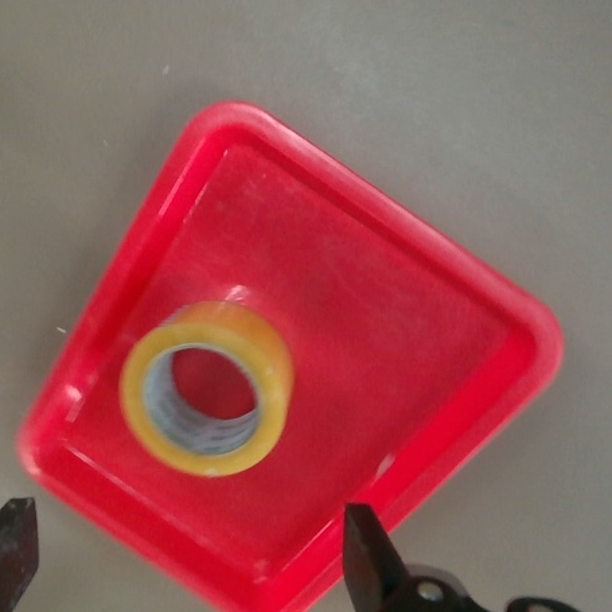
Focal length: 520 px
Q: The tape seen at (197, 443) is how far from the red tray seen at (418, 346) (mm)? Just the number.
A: 165
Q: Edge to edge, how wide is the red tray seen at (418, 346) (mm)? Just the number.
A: 259
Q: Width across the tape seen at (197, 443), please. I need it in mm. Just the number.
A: 121
